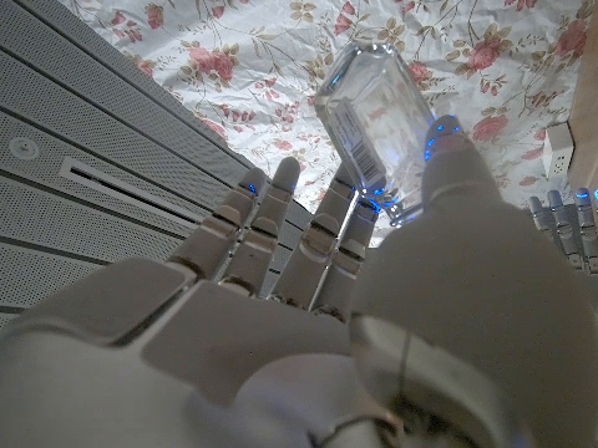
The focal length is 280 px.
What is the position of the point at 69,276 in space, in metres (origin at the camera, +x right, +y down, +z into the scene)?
(-0.865, 0.187, 1.108)

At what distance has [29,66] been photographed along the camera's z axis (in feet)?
3.740

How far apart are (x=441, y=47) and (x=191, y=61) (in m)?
0.529

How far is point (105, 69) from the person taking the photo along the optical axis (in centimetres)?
132.5

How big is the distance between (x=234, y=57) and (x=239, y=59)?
0.011 meters

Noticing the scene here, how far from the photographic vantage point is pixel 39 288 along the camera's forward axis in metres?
1.041

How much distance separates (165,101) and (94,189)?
1.840 ft

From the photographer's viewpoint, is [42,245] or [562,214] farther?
[42,245]

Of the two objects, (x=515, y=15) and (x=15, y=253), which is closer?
(x=515, y=15)

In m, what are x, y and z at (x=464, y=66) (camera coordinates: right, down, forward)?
(0.337, -0.296, 0.551)

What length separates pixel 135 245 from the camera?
4.248 feet

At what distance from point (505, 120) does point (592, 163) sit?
0.200 m

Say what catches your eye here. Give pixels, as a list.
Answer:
- clear glass salt shaker (375, 106)

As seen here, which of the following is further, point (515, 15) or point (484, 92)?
point (484, 92)

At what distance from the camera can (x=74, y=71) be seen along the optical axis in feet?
4.070

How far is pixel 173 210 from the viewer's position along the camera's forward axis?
1.448 metres

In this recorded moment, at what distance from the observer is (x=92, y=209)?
1205 mm

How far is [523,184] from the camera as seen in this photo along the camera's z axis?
884 millimetres
